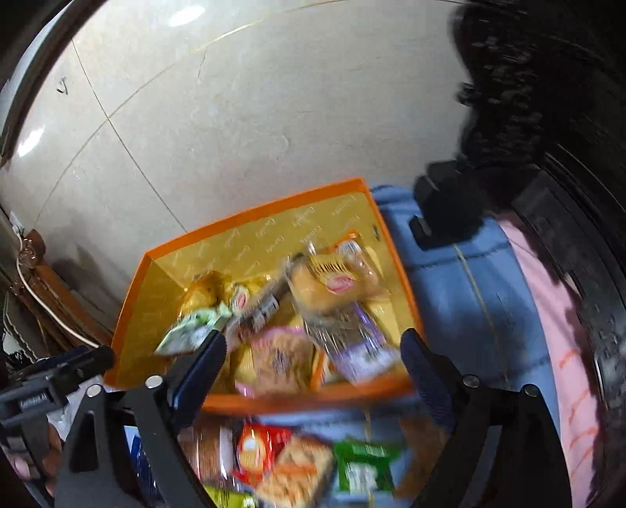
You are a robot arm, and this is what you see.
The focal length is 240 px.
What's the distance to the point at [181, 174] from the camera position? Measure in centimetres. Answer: 31.3
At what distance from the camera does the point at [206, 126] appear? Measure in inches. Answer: 10.3
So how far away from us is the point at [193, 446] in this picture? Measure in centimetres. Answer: 18.0
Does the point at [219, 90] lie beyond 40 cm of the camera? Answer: no
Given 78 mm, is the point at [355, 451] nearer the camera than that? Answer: no
